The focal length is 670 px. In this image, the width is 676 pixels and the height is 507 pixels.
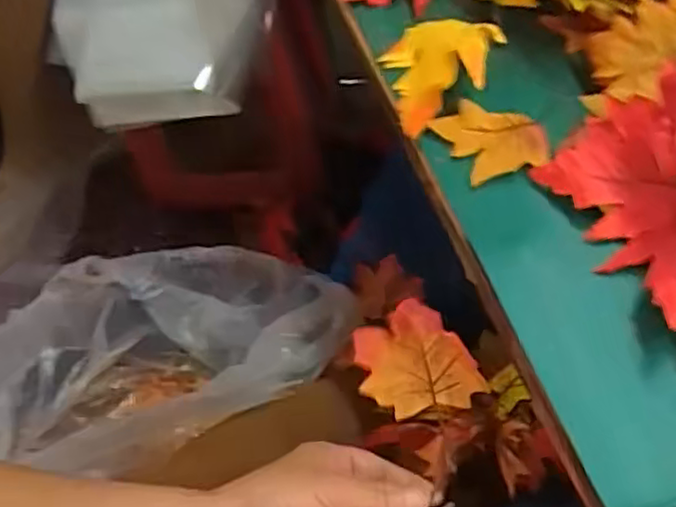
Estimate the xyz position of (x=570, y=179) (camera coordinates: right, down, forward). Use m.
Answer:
(0.146, -0.047, 0.406)

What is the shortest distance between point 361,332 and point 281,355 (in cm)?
20.9

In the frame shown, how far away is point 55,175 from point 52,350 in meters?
0.672

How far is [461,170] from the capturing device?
0.442 metres

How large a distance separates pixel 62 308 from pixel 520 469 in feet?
1.750

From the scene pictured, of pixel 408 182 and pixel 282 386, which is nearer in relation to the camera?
pixel 282 386

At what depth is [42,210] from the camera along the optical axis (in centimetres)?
138.1

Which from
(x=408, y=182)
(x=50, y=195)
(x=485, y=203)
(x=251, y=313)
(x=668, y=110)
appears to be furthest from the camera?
(x=50, y=195)

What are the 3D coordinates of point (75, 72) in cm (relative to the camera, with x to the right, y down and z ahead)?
(-34.7, -24.4, 99.2)

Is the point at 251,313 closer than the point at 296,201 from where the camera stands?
Yes

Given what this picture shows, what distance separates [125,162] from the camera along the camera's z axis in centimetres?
129.1

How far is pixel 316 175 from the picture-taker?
122.9 centimetres

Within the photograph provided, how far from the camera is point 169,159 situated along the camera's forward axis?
1.261m

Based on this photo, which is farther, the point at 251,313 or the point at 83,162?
the point at 83,162

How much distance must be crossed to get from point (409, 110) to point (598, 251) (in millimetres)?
168

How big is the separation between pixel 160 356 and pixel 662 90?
2.080ft

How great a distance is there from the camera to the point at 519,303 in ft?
1.366

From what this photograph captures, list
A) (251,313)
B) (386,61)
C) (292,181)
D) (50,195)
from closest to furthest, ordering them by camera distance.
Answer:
(386,61)
(251,313)
(292,181)
(50,195)

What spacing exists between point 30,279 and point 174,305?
0.410 m

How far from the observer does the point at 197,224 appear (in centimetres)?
131.7

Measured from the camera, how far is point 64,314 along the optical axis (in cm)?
80.8

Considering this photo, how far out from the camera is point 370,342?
1.480ft

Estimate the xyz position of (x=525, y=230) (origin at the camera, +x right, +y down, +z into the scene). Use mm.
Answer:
(119, -15, 414)
